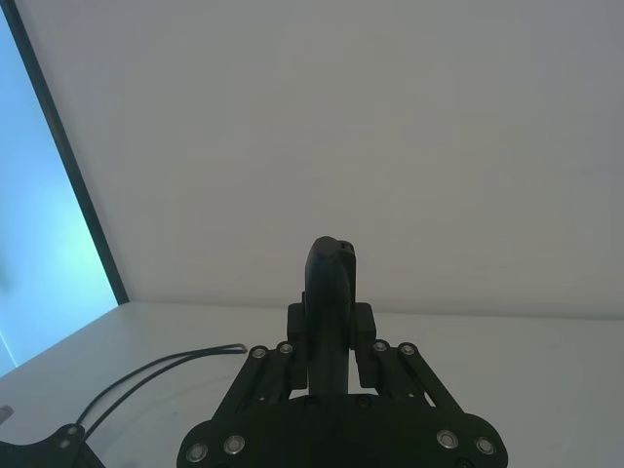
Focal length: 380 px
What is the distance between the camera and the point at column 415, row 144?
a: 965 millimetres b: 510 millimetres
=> b
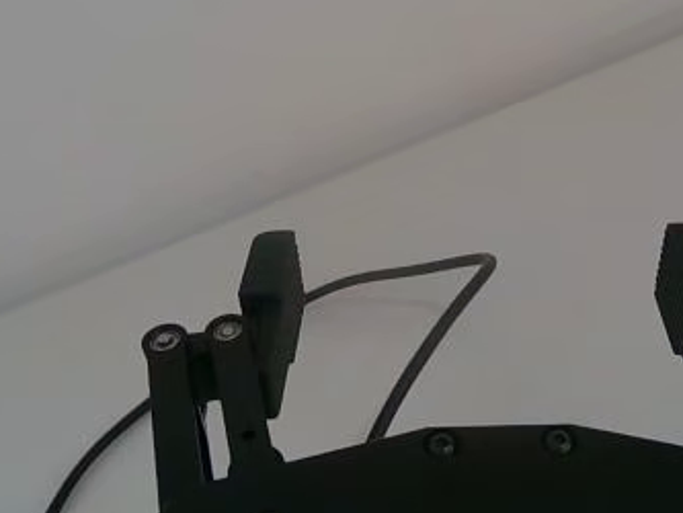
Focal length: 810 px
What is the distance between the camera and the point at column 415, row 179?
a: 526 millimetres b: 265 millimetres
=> a
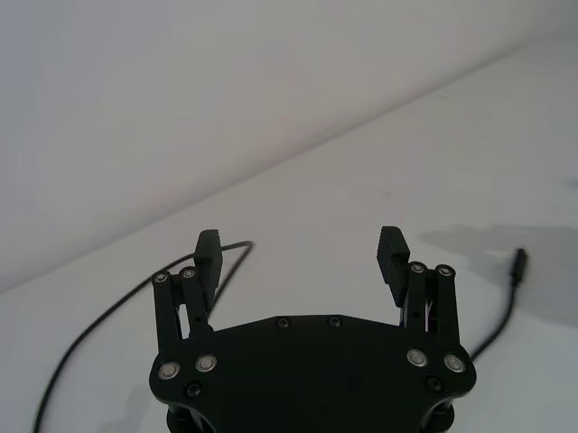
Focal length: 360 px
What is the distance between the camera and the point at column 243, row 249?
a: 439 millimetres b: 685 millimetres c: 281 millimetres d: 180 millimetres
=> a
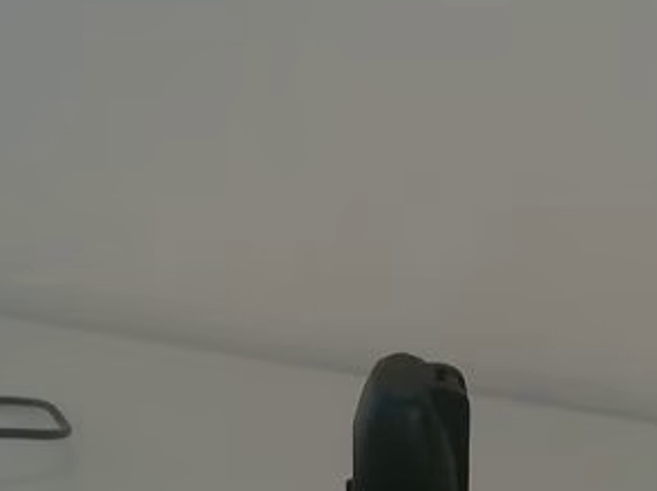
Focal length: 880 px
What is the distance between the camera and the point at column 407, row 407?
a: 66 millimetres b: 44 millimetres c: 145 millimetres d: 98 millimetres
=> c
